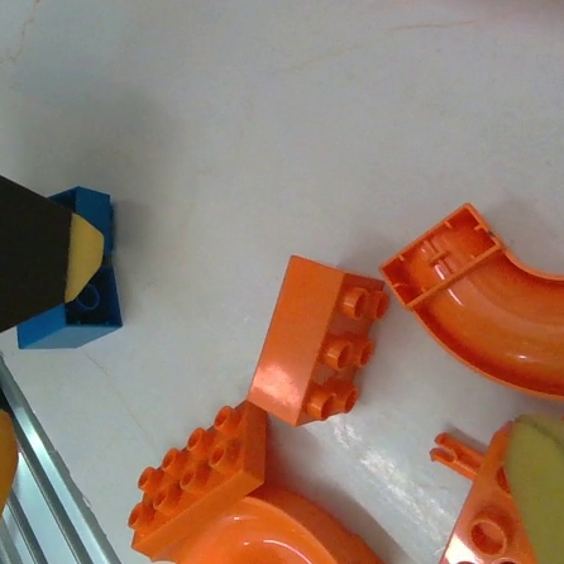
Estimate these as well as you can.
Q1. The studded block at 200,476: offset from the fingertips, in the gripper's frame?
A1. The gripper should go 0.8 inches left, 2.8 inches down and 1.9 inches forward.

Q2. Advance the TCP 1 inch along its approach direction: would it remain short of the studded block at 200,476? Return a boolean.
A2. true

